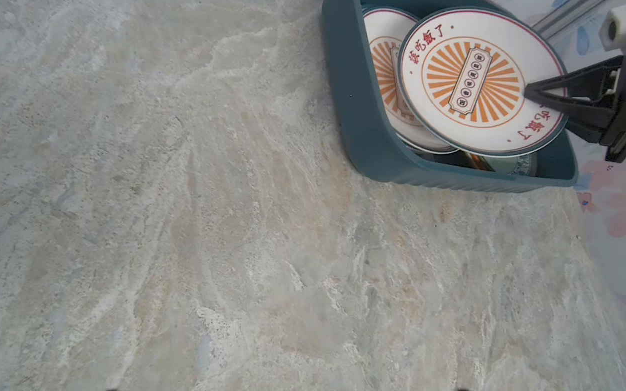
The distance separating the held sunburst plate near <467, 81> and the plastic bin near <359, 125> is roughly 16.0 cm.
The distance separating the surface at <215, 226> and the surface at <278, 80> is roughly 15.7 cm.
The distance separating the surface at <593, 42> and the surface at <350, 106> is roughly 60.2 cm.
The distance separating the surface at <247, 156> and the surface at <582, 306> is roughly 53.4 cm.
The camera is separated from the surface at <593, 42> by 66.0 cm.
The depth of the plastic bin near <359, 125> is 31.7 cm.
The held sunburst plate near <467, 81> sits 39.3 cm from the camera.
